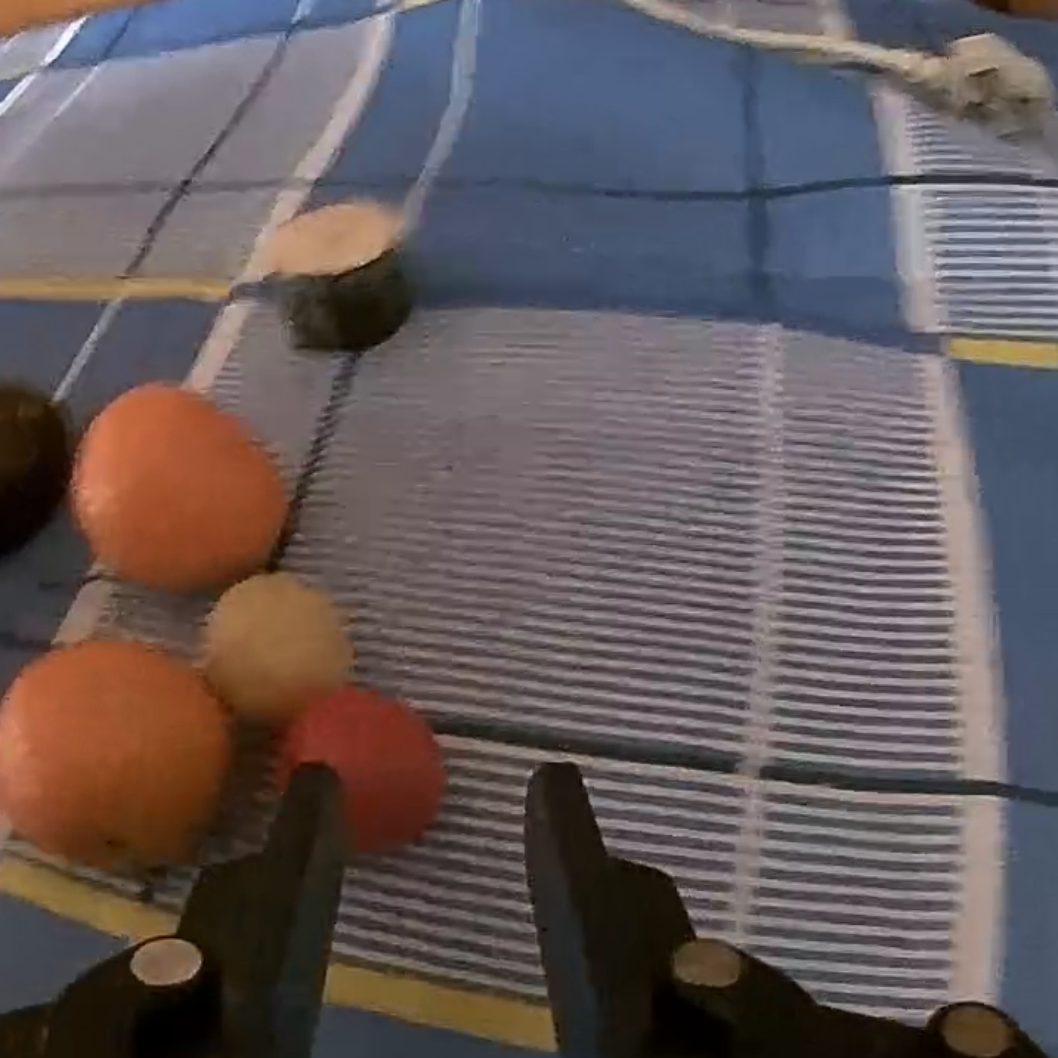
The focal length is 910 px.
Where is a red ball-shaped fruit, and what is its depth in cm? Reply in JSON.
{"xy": [373, 766], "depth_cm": 13.2}
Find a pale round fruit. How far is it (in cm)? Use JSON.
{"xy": [280, 647], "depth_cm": 14.8}
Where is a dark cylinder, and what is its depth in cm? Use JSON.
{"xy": [343, 278], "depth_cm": 19.9}
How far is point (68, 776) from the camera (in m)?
0.126
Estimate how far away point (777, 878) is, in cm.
13.2
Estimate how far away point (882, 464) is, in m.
0.174
